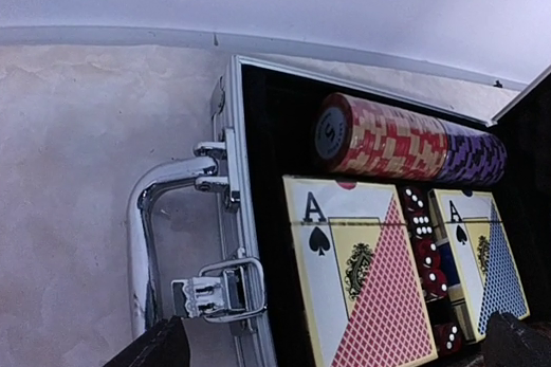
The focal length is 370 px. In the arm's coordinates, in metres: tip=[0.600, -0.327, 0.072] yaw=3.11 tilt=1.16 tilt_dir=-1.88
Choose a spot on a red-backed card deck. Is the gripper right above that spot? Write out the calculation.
Red-backed card deck: pixel (369, 329)
Where the gripper would land: (288, 349)
Error right in the picture ≈ 0.038 m
Error up in the picture ≈ 0.010 m
Picture right, in the arm's axes = (cos(yaw), sin(yaw)) = (cos(3.11), sin(3.11)) = (-1.000, 0.032)
Picture up, in the arm's axes = (-sin(yaw), cos(yaw)) = (-0.032, -1.000)
Move = error right * picture right + error up * picture up = 0.038 * (-1.000, 0.032) + 0.010 * (-0.032, -1.000) = (-0.038, -0.009) m
New position = tip + move = (0.600, -0.327) + (-0.038, -0.009) = (0.562, -0.336) m
Length of the move = sqrt((-0.038)^2 + (-0.009)^2) = 0.039 m
Lined up (within 0.02 m)? 0.039 >= 0.02, so no
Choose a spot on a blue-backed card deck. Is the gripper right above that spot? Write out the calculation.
Blue-backed card deck: pixel (478, 260)
Where the gripper would land: (288, 349)
Error right in the picture ≈ 0.120 m
Error up in the picture ≈ 0.052 m
Picture right, in the arm's axes = (cos(yaw), sin(yaw)) = (cos(3.11), sin(3.11)) = (-1.000, 0.032)
Picture up, in the arm's axes = (-sin(yaw), cos(yaw)) = (-0.032, -1.000)
Move = error right * picture right + error up * picture up = 0.120 * (-1.000, 0.032) + 0.052 * (-0.032, -1.000) = (-0.122, -0.048) m
New position = tip + move = (0.600, -0.327) + (-0.122, -0.048) = (0.478, -0.375) m
Length of the move = sqrt((-0.122)^2 + (-0.048)^2) = 0.131 m
Lined up (within 0.02 m)? 0.131 >= 0.02, so no
